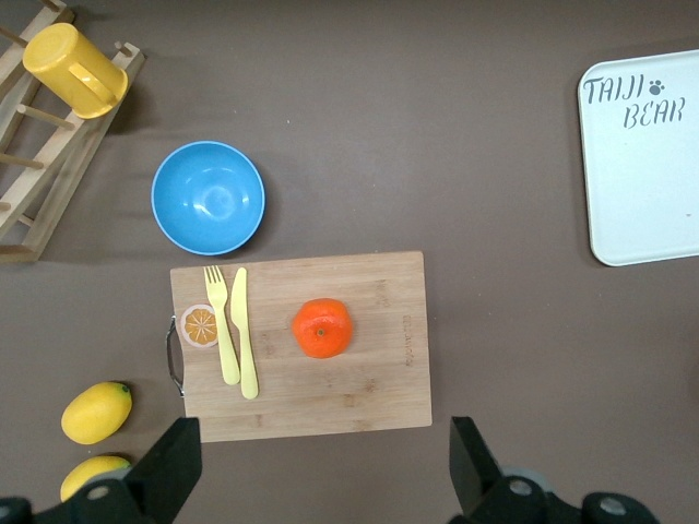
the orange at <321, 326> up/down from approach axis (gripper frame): Down by 3.7 cm.
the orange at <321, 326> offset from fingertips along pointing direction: 32.8 cm.
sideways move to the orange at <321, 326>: Left by 2.7 cm.
